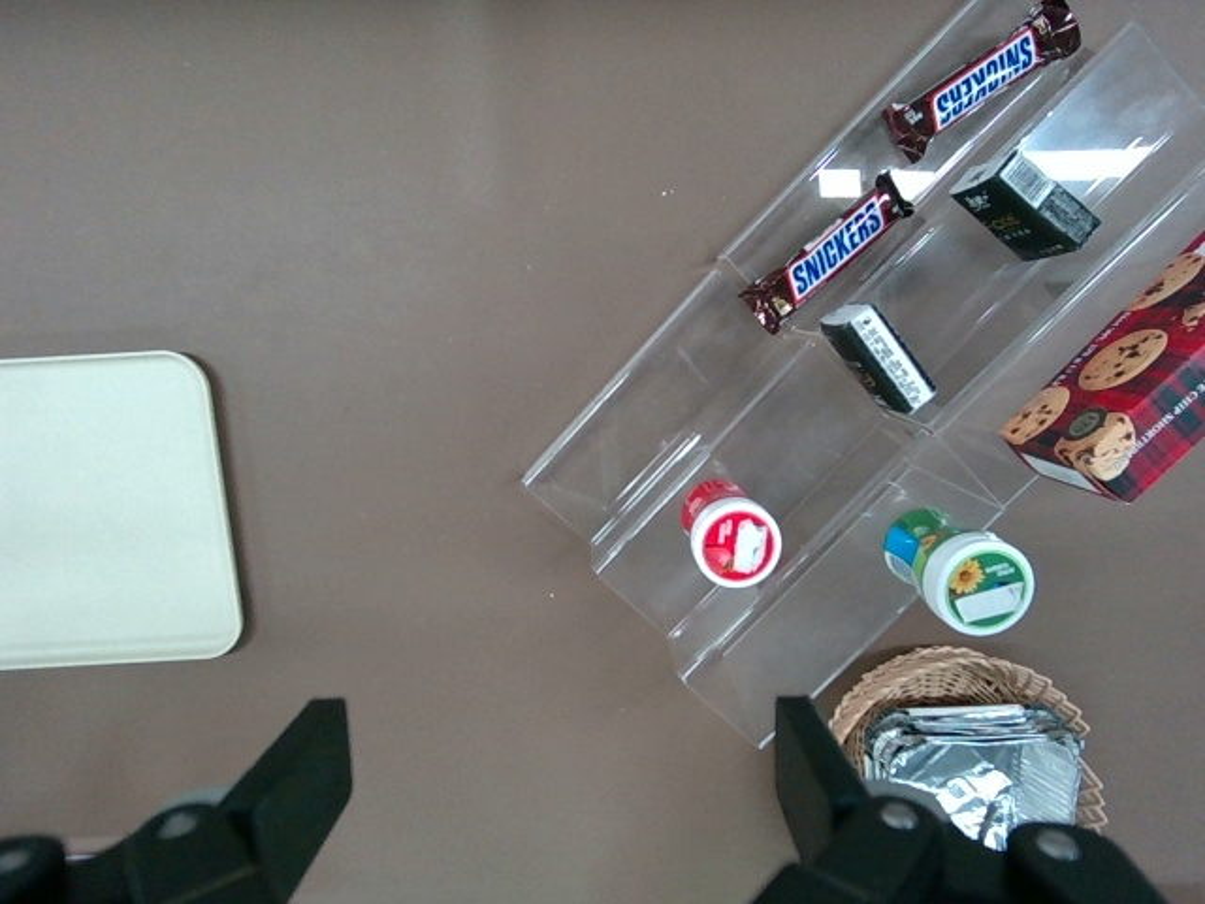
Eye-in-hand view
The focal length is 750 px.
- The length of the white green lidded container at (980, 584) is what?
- Approximately 0.082 m.
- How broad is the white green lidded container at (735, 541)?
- Looks like 0.045 m.
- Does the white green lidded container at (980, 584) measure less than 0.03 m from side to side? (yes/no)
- no
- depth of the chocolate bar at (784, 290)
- Depth: 0.492 m.
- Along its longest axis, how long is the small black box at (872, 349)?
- 0.074 m, roughly.
